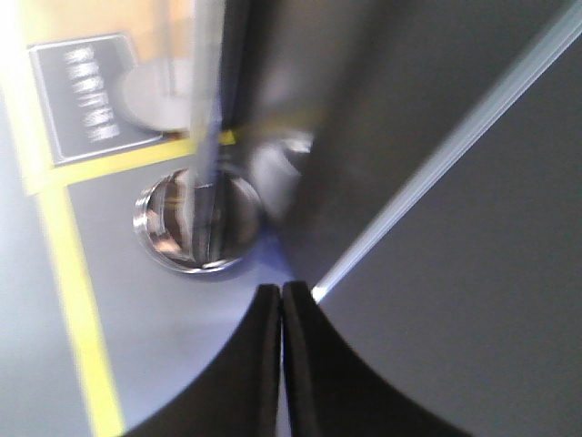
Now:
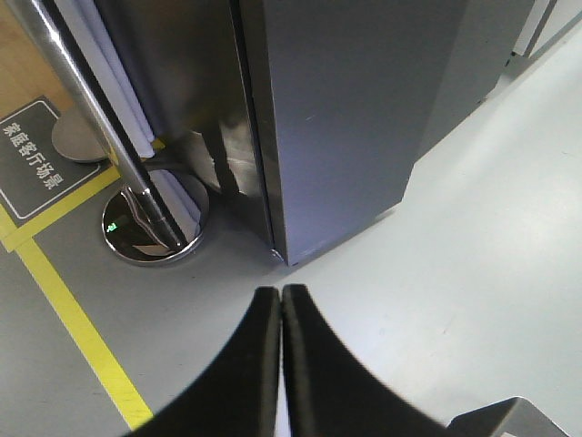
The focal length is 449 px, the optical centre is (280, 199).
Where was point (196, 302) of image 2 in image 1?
[209, 332]
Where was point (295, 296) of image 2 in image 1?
on the gripper
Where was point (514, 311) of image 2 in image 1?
out of view
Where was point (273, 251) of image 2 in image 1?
hidden
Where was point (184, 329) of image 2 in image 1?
[186, 356]
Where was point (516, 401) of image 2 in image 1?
out of view
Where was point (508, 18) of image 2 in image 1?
out of view
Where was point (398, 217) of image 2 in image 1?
hidden
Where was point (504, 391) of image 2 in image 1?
out of view
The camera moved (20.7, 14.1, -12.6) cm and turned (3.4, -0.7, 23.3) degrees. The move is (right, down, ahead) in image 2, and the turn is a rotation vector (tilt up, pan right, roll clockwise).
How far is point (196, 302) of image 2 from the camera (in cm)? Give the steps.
Same point in image 1: (209, 332)
Lens distortion: small
With the camera's turn undone = (209, 332) rotated by (-3.4, 0.7, -23.3) degrees = (278, 377)
Disparity in x = 278 - 196 = 82 px
Pixels from centre = 278 - 280 = -2 px
Depth = (focal length * move right - pixels from centre * move ahead) / disparity = (449 * 20.7 - (-2) * (-12.6)) / 82 = (9294.3 - 25.2) / 82 = 9269.1 / 82 = 113.0 cm
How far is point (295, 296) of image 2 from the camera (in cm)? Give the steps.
Same point in image 1: it moves with the camera, so can't triangulate
Depth ~ 10.5 cm
